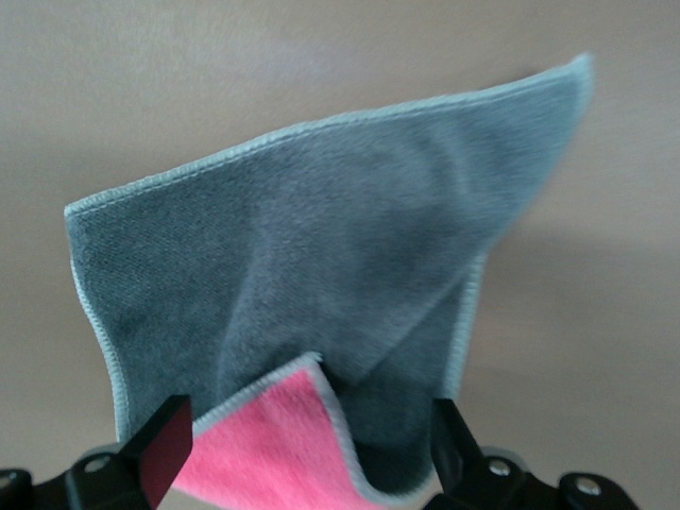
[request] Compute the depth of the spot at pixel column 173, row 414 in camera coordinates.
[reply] 134 millimeters
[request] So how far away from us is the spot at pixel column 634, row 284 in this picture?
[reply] 184 millimeters
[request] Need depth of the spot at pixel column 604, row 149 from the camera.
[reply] 171 millimeters
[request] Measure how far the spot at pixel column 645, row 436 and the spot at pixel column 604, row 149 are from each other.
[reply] 143 millimeters
